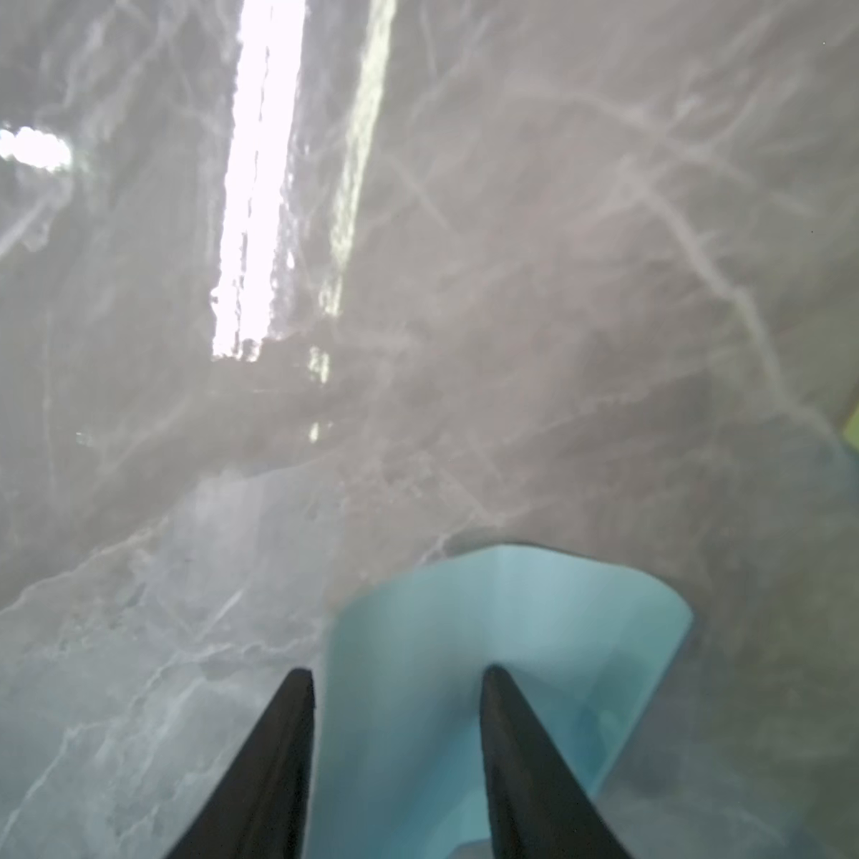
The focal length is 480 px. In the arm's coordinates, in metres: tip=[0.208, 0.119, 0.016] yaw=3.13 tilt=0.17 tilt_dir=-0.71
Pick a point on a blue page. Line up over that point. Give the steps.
Blue page: pixel (508, 631)
Where the gripper would land: (406, 666)
Gap right in the image ≈ 0.020 m
Gap up in the image ≈ 0.011 m
Image right, in the arm's axes = (cos(yaw), sin(yaw)) = (cos(3.13), sin(3.13)) = (-1.000, 0.012)
Image up, in the arm's axes = (-sin(yaw), cos(yaw)) = (-0.012, -1.000)
Move = gap right * image right + gap up * image up = 0.020 * (-1.000, 0.012) + 0.011 * (-0.012, -1.000) = (-0.020, -0.011) m
New position = tip + move = (0.208, 0.119) + (-0.020, -0.011) = (0.188, 0.108) m
Length of the move = sqrt((-0.020)^2 + (-0.011)^2) = 0.023 m
Already lined up (within 0.02 m)? 0.023 >= 0.02, so no
